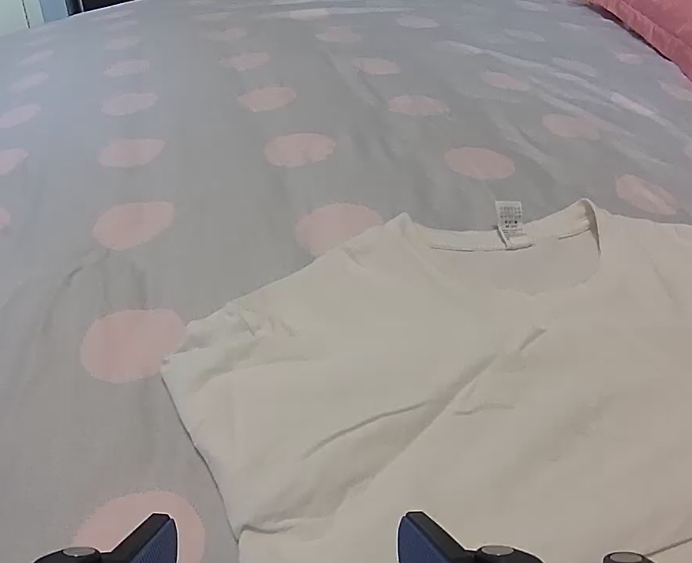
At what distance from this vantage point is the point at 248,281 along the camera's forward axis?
428mm

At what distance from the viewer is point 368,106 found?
68.4 centimetres

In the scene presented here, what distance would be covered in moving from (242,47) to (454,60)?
0.322m

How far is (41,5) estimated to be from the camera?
1.941m

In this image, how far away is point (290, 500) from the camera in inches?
11.20

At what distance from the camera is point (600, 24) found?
43.99 inches

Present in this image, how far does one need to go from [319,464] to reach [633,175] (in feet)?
1.586

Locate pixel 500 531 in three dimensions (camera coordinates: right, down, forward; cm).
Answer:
(8.0, 12.2, 27.2)

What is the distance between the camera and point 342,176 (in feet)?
1.800

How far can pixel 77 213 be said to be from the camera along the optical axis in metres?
0.516

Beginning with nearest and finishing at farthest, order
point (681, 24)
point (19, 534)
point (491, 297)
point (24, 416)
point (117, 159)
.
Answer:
point (19, 534) → point (24, 416) → point (491, 297) → point (117, 159) → point (681, 24)

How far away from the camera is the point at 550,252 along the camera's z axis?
1.504 feet

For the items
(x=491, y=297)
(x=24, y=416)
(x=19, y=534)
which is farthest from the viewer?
(x=491, y=297)

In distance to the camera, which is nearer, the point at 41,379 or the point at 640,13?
the point at 41,379

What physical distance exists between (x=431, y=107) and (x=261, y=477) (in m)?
0.521

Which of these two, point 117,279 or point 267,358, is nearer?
point 267,358

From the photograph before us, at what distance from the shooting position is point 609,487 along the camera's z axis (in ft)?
0.957

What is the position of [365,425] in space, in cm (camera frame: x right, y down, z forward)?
(1.1, 7.9, 32.1)

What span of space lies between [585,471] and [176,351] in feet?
0.856

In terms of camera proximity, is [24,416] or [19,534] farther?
[24,416]

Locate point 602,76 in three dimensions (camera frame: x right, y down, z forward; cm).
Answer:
(40.4, -33.5, 83.8)

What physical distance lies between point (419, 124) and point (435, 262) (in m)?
0.268

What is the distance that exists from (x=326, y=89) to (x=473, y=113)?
184 millimetres
